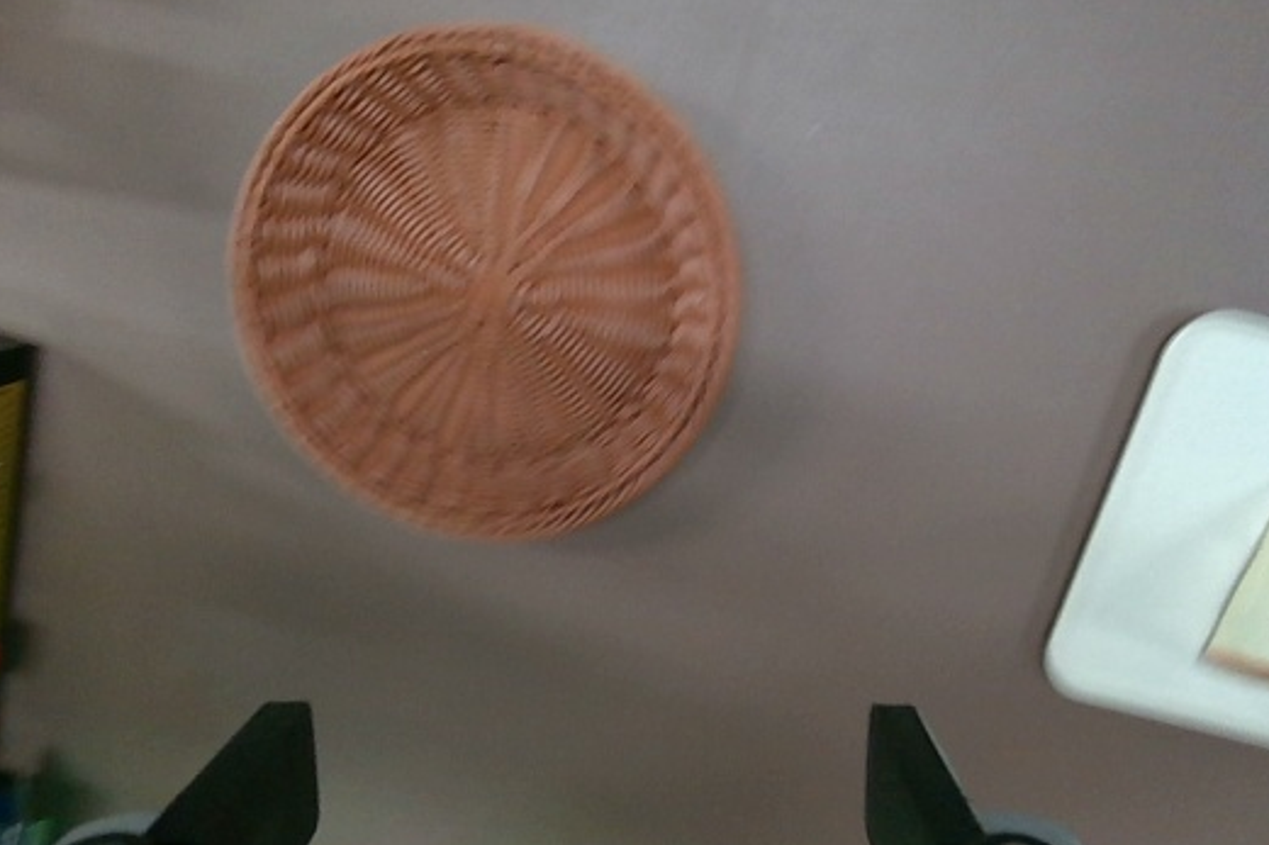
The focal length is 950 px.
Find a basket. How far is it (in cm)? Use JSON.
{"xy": [485, 283], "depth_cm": 57.2}
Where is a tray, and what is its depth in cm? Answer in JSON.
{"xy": [1172, 549], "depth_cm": 60.9}
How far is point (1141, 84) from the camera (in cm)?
54.3
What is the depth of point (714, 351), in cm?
53.6
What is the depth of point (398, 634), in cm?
65.1
